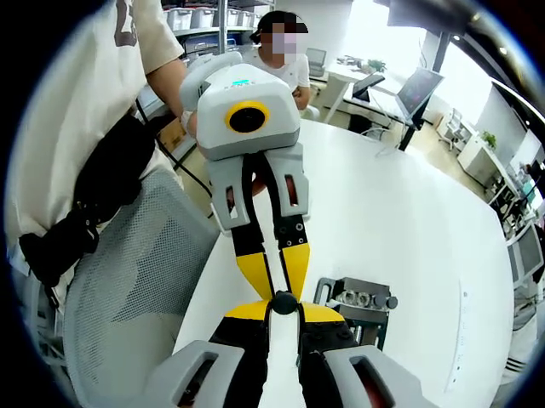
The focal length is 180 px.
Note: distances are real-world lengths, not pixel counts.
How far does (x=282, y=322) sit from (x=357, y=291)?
11.5 cm

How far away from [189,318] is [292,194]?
0.797 ft

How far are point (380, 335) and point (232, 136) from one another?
0.329m

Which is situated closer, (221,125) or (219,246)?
(221,125)

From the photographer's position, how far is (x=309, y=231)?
1.032 feet

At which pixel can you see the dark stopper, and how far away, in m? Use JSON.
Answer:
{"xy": [283, 301], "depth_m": 0.109}

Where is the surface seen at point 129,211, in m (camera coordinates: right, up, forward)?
(-0.201, 0.005, 0.179)

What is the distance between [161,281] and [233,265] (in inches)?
5.11

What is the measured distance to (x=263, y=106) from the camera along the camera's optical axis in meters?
0.093

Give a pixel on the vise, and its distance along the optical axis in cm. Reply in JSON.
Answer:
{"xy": [358, 299], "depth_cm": 20.5}

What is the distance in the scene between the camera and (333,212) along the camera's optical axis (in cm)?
34.1

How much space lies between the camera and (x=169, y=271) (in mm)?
247

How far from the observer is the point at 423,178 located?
43.8 centimetres

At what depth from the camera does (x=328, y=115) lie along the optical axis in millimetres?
1658

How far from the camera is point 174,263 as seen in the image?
25.4cm

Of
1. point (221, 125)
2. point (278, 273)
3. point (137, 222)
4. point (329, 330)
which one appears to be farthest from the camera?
point (278, 273)

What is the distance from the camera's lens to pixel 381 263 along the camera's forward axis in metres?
0.283

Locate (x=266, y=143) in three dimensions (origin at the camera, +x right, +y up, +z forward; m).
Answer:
(-0.010, 0.053, 0.126)

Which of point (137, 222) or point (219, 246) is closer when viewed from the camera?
point (137, 222)
